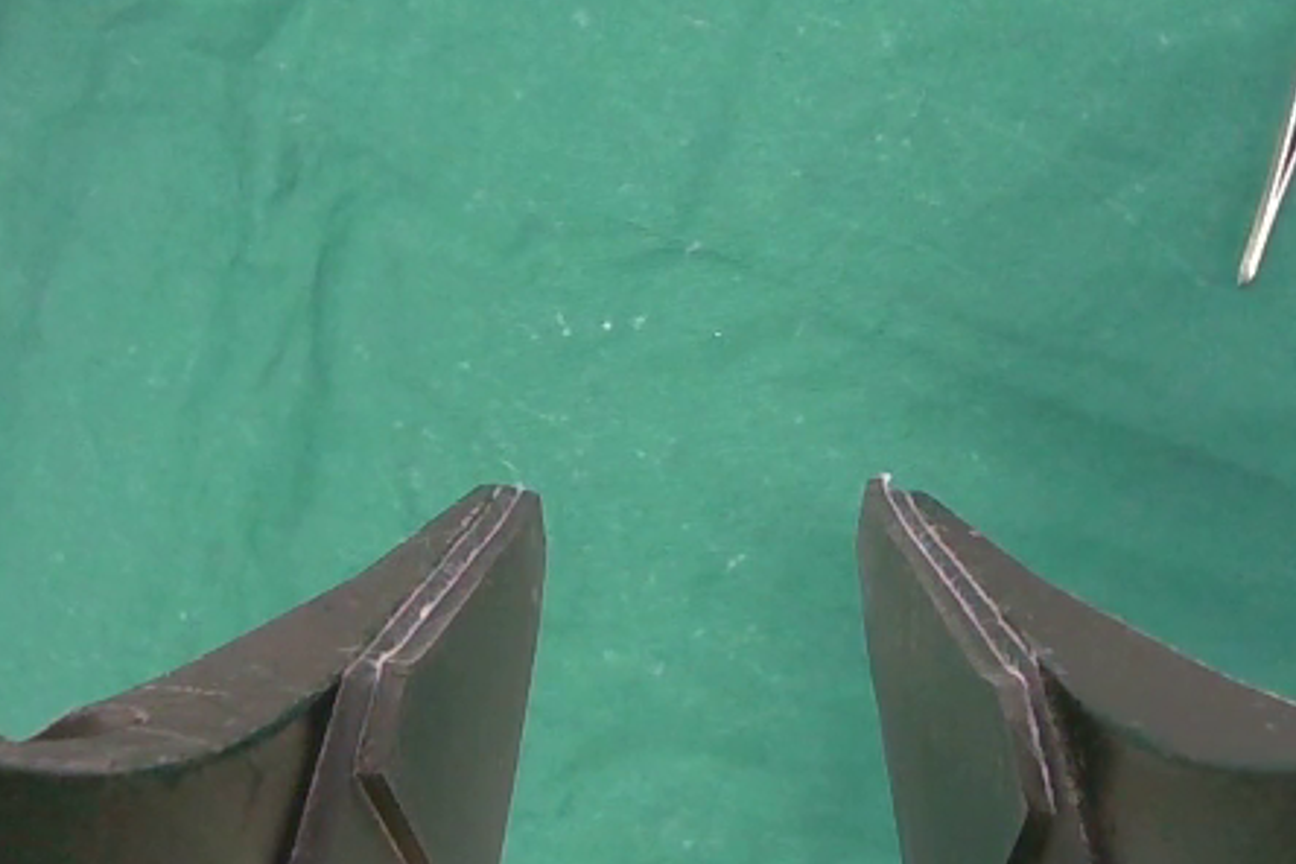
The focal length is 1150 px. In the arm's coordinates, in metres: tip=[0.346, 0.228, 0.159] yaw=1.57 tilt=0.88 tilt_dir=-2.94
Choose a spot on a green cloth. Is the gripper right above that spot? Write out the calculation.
Green cloth: at (684, 94)
Where the gripper would land: (824, 419)
Offset right in the picture ~ -0.037 m
Offset up in the picture ~ 0.086 m
Picture right, in the arm's axes = (cos(yaw), sin(yaw)) = (cos(1.57), sin(1.57)) = (0.001, 1.000)
Picture up, in the arm's axes = (-sin(yaw), cos(yaw)) = (-1.000, 0.001)
Move = offset right * picture right + offset up * picture up = -0.037 * (0.001, 1.000) + 0.086 * (-1.000, 0.001) = (-0.086, -0.037) m
New position = tip + move = (0.346, 0.228) + (-0.086, -0.037) = (0.260, 0.191) m
Length of the move = sqrt((-0.086)**2 + (-0.037)**2) = 0.094 m
Lined up (within 0.02 m)? 0.094 >= 0.02, so no
